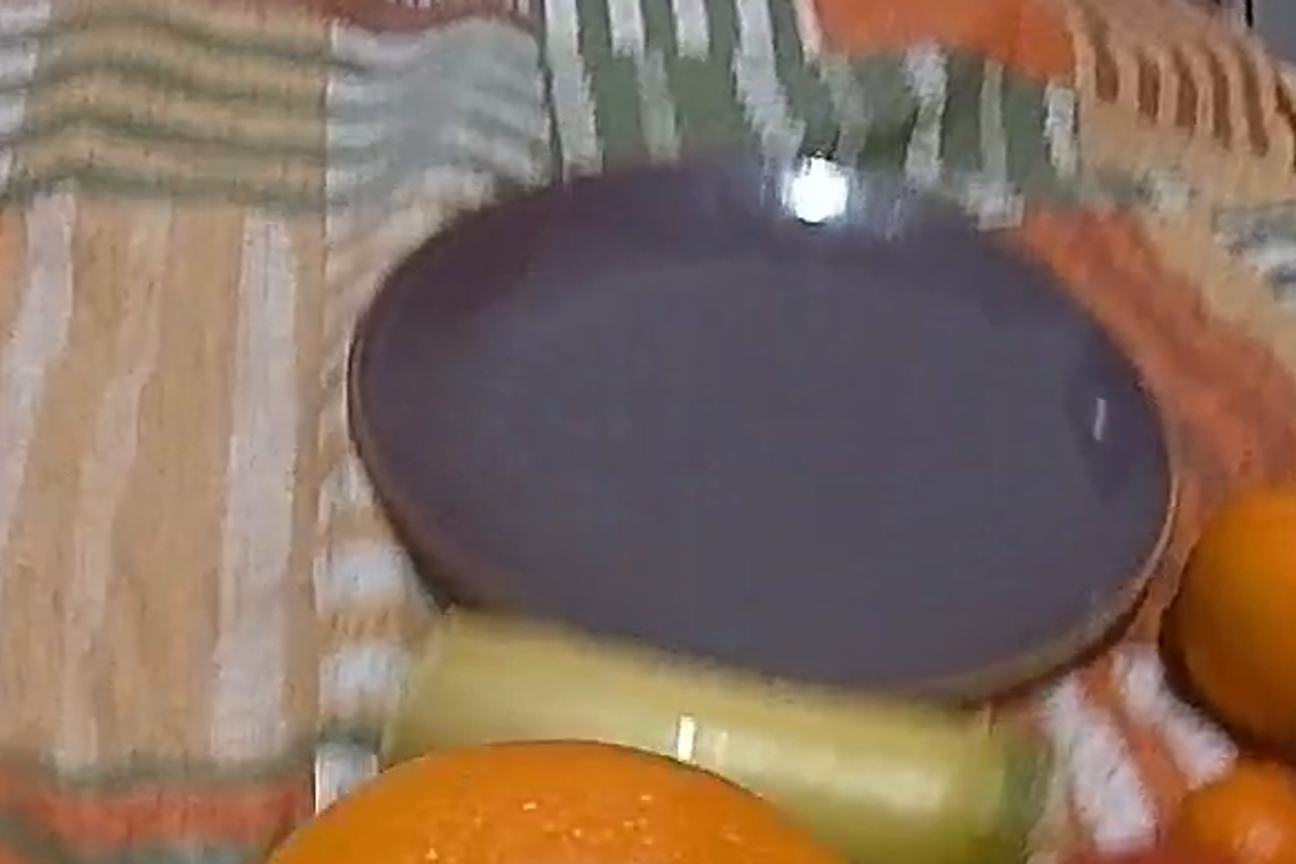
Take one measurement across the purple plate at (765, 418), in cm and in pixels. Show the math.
Actual span ~ 19.2 cm
Edge pixels: (366, 315), (1168, 507)
Span in the image = sqrt((1168 - 366)**2 + (507 - 315)**2) = 825 px
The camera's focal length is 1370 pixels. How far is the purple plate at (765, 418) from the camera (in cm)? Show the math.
Distance from the camera = focal length * actual span / span in the image = 1370 * 19.2 / 825 = 31.9 cm
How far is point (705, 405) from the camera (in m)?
0.324
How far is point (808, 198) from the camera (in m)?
0.374
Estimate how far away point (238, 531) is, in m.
0.293
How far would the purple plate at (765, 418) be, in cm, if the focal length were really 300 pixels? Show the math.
Distance from the camera = focal length * actual span / span in the image = 300 * 19.2 / 825 = 7.0 cm
